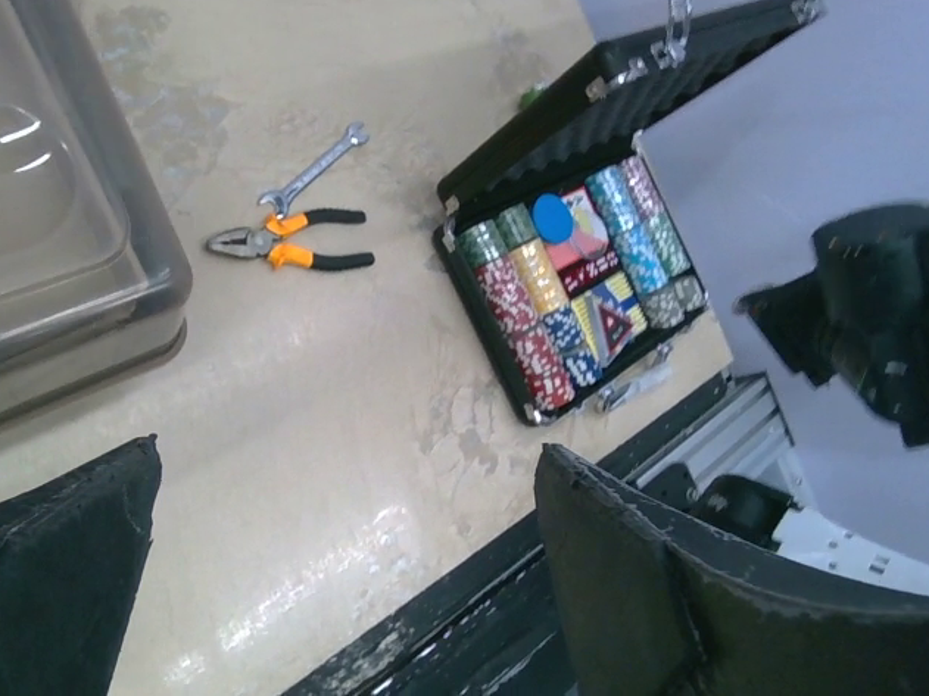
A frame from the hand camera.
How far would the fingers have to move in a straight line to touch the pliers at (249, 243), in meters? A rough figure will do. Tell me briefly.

Straight-line range from the fingertips to the pliers at (249, 243): 0.38 meters.

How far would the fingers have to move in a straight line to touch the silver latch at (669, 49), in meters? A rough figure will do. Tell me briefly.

Straight-line range from the fingertips to the silver latch at (669, 49): 0.37 meters.

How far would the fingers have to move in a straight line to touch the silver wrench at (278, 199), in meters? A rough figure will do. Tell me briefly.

Straight-line range from the fingertips to the silver wrench at (278, 199): 0.41 meters.

